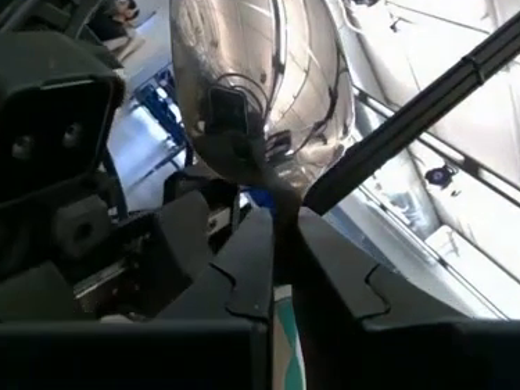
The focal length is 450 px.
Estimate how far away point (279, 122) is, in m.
0.104
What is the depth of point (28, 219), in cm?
15.5
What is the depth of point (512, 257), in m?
4.733
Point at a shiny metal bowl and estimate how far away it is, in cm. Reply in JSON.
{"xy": [250, 56], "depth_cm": 10.5}
